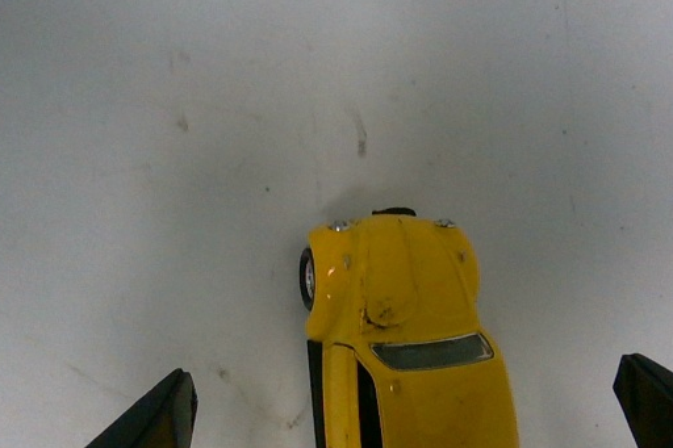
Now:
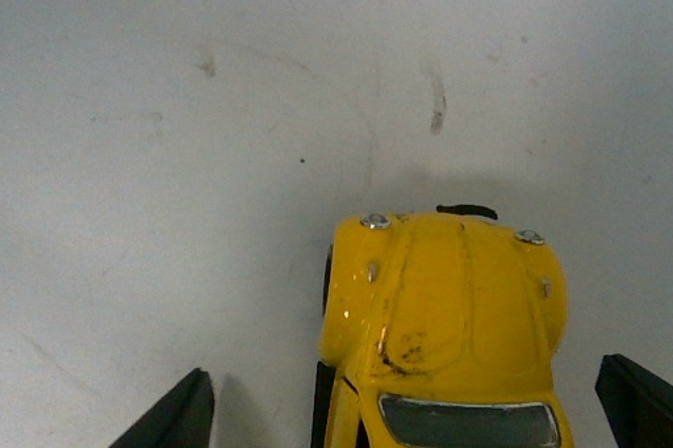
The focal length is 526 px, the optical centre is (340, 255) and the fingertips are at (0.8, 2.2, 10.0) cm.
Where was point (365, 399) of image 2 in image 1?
[361, 349]
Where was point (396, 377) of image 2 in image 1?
[378, 331]
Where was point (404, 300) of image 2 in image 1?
[373, 277]
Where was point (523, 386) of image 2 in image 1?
[461, 324]
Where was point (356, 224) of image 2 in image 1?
[325, 229]
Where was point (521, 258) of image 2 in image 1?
[443, 238]
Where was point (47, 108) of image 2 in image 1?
[52, 168]
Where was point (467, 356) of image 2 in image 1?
[421, 309]
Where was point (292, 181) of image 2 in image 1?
[262, 206]
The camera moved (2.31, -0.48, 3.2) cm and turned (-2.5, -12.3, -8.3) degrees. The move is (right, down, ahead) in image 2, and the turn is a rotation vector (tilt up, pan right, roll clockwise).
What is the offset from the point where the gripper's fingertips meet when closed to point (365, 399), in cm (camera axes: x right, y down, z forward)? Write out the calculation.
In image 1: (361, 349)
Lens distortion: small
Without the rotation = (361, 349) rotated by (2.5, 12.3, 8.3) degrees = (463, 338)
Shift in x = 463 - 365 = 98 px
Pixels from centre = 463 - 340 = 123 px
Depth = (focal length × move right - pixels from centre × move ahead) / shift = (526 × 2.31 - 123 × 3.2) / 98 = (1215.06 - 393.6) / 98 = 821.46 / 98 = 8.4 cm
Right of the camera = (x - centre x) × depth / focal length = (365 - 340) × 8.4 / 526 = 0.4 cm
Down from the camera = (y - centre y) × depth / focal length = (399 - 255) × 8.4 / 526 = 2.3 cm
Offset = (right, down, depth) - fingertips = (0.4, 2.3, 8.4) - (0.8, 2.2, 10.0) = (-0.4, 0.1, -1.6) cm
Between the fingers? yes
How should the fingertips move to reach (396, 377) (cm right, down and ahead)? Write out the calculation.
In image 1: (378, 331)
Lens distortion: small
Without the rotation = (378, 331) rotated by (2.5, 12.3, 8.3) degrees = (484, 323)
Shift in x = 484 - 396 = 88 px
Pixels from centre = 484 - 340 = 144 px
Depth = (focal length × move right - pixels from centre × move ahead) / shift = (526 × 2.31 - 144 × 3.2) / 88 = (1215.06 - 460.8) / 88 = 754.26 / 88 = 8.6 cm
Right of the camera = (x - centre x) × depth / focal length = (396 - 340) × 8.6 / 526 = 0.9 cm
Down from the camera = (y - centre y) × depth / focal length = (377 - 255) × 8.6 / 526 = 2.0 cm
Offset = (right, down, depth) - fingertips = (0.9, 2.0, 8.6) - (0.8, 2.2, 10.0) = (0.1, -0.2, -1.4) cm
Between the fingers? yes
